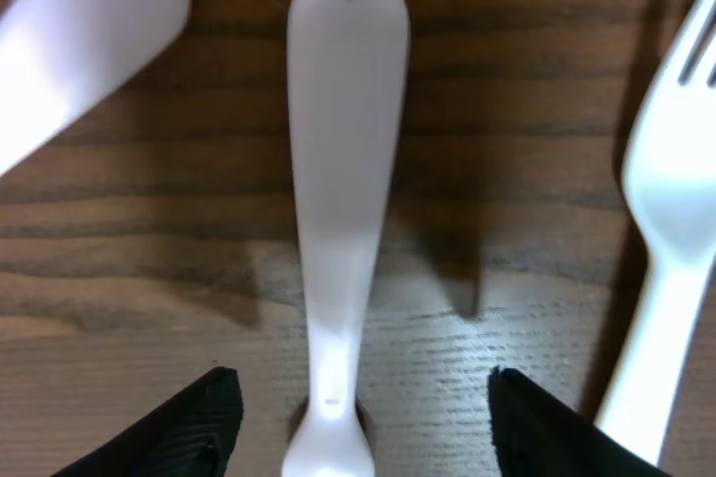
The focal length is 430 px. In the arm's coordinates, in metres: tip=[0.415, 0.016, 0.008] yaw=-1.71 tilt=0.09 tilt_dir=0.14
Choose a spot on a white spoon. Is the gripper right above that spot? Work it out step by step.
White spoon: pixel (66, 47)
Spot straight below the gripper: (358, 348)
Gap right in the picture ≈ -0.057 m
Gap up in the picture ≈ 0.070 m
Picture right, in the arm's axes = (cos(yaw), sin(yaw)) = (cos(-1.71), sin(-1.71)) = (-0.139, -0.990)
Picture up, in the arm's axes = (-sin(yaw), cos(yaw)) = (0.990, -0.139)
Move = gap right × picture right + gap up × picture up = -0.057 × (-0.139, -0.990) + 0.070 × (0.990, -0.139) = (0.077, 0.047) m
Target = tip + move = (0.415, 0.016) + (0.077, 0.047) = (0.492, 0.063) m
Distance to move = √(0.077² + 0.047²) = 0.090 m
Lined up (within 0.02 m)? 0.090 ≥ 0.02, so no
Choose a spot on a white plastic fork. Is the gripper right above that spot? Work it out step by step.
White plastic fork: pixel (706, 119)
Spot straight below the gripper: (358, 348)
Gap right in the picture ≈ 0.069 m
Gap up in the picture ≈ 0.057 m
Picture right, in the arm's axes = (cos(yaw), sin(yaw)) = (cos(-1.71), sin(-1.71)) = (-0.139, -0.990)
Picture up, in the arm's axes = (-sin(yaw), cos(yaw)) = (0.990, -0.139)
Move = gap right × picture right + gap up × picture up = 0.069 × (-0.139, -0.990) + 0.057 × (0.990, -0.139) = (0.047, -0.076) m
Target = tip + move = (0.415, 0.016) + (0.047, -0.076) = (0.462, -0.060) m
Distance to move = √(0.047² + (-0.076)²) = 0.089 m
Lined up (within 0.02 m)? 0.089 ≥ 0.02, so no
